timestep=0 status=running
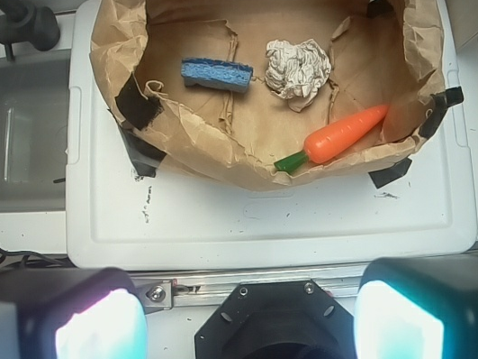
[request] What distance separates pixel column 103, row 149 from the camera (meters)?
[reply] 0.302 metres.
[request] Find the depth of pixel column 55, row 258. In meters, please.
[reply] 0.307 metres.
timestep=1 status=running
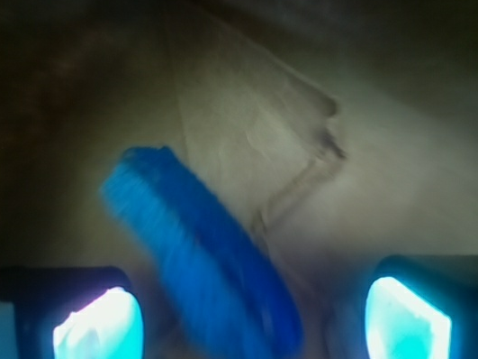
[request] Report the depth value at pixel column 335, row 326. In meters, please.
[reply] 0.097 metres.
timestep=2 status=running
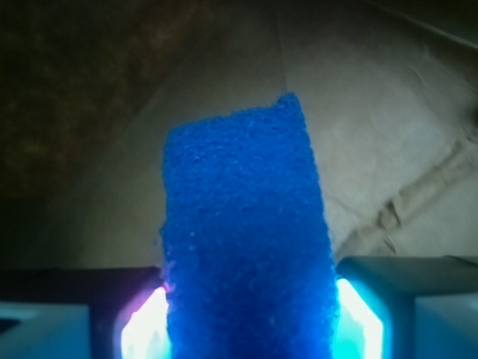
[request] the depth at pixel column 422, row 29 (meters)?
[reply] 0.093 metres.
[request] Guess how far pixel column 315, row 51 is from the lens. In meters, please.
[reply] 0.097 metres.
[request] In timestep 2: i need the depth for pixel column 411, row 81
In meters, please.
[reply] 0.091 metres.
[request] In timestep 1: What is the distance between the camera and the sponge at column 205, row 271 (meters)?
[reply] 0.074 metres.
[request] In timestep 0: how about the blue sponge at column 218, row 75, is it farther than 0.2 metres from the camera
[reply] Yes.
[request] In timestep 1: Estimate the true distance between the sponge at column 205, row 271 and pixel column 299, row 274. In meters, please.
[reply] 0.039 metres.
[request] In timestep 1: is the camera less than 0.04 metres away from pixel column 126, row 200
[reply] No.
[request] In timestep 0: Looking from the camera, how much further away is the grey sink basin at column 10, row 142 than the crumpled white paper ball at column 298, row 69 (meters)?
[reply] 0.112 metres.
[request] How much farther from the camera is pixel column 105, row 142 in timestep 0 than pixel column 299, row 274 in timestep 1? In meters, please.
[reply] 0.203 metres.
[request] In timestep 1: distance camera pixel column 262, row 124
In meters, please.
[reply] 0.104 metres.
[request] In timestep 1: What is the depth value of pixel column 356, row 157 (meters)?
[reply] 0.100 metres.
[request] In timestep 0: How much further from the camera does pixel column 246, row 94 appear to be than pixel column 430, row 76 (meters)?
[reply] 0.115 metres.
